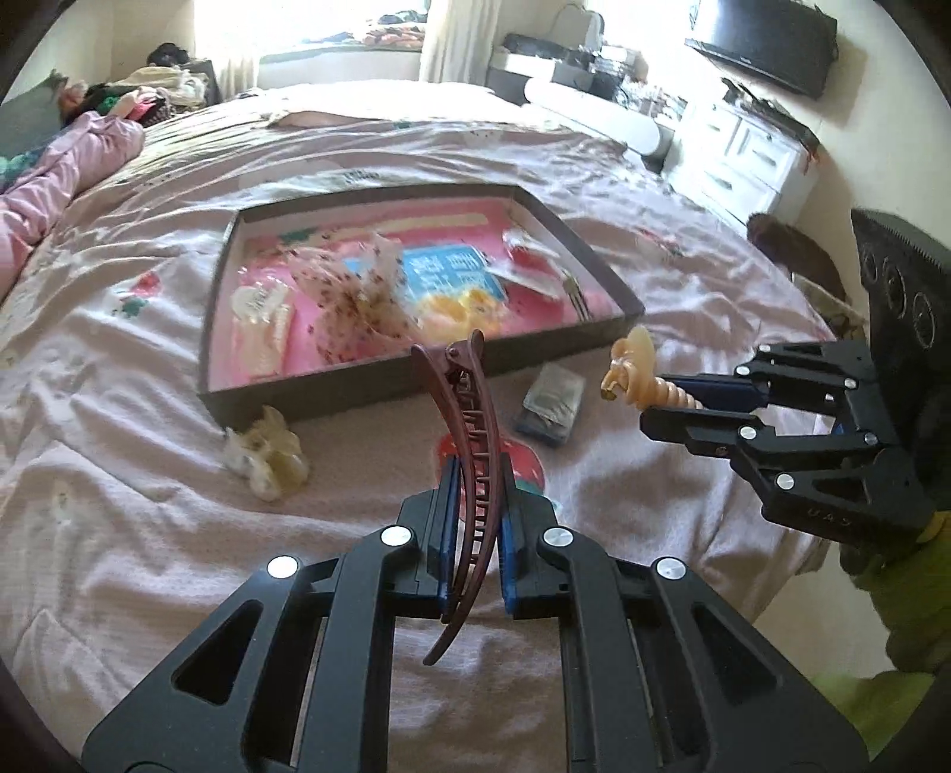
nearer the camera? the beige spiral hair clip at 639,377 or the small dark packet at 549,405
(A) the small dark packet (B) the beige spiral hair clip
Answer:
B
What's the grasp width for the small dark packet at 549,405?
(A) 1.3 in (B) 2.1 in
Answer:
A
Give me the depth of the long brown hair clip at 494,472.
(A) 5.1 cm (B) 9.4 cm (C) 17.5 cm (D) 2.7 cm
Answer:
B
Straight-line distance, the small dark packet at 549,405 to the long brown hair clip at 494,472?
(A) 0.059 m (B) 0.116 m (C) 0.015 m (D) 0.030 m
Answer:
B
